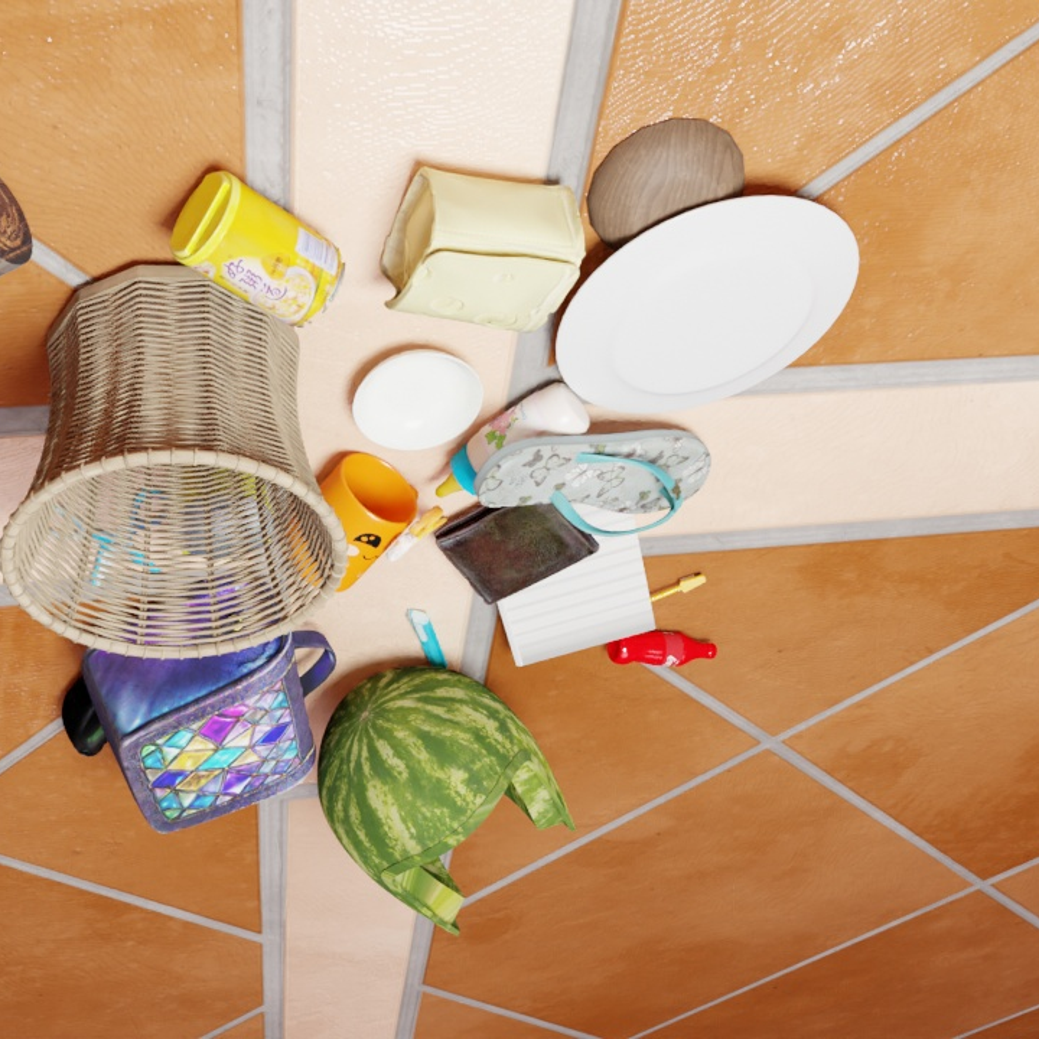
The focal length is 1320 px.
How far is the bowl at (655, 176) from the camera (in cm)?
94.9
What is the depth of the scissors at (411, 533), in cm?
113.5
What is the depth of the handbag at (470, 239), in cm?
93.0
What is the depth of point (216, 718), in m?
1.17
